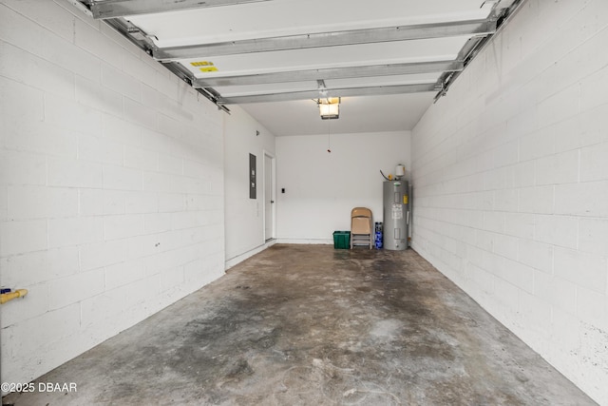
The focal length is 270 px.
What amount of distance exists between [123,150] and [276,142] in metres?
4.74

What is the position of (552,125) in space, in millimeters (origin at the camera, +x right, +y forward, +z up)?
(1587, 1748, 492)

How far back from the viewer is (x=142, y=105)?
247 cm

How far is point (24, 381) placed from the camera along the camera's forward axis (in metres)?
1.55

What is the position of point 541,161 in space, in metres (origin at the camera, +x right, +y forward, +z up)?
(1.61, 1.85, 0.28)

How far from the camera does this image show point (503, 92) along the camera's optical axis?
89.9 inches

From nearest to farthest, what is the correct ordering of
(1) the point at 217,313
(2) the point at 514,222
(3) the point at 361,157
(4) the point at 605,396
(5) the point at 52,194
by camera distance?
(4) the point at 605,396
(5) the point at 52,194
(2) the point at 514,222
(1) the point at 217,313
(3) the point at 361,157

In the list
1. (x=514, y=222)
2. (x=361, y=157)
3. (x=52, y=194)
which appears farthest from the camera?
(x=361, y=157)

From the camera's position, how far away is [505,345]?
1.96 m

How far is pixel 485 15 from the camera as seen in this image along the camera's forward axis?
6.82ft

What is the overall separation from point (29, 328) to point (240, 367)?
1.23 meters

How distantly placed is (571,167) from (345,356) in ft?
5.90

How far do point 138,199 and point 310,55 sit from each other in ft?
6.79

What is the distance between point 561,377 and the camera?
5.27 ft

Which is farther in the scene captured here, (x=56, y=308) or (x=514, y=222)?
(x=514, y=222)

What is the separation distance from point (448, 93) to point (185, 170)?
3473 mm

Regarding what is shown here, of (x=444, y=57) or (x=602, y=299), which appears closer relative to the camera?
(x=602, y=299)

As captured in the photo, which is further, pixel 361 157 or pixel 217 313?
pixel 361 157

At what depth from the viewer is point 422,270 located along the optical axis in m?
4.07

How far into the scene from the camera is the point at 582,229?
1.52 m

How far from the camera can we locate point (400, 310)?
8.53 ft

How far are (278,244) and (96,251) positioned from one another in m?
4.75

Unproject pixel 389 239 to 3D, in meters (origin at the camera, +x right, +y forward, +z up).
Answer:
(1.86, 5.91, -0.78)
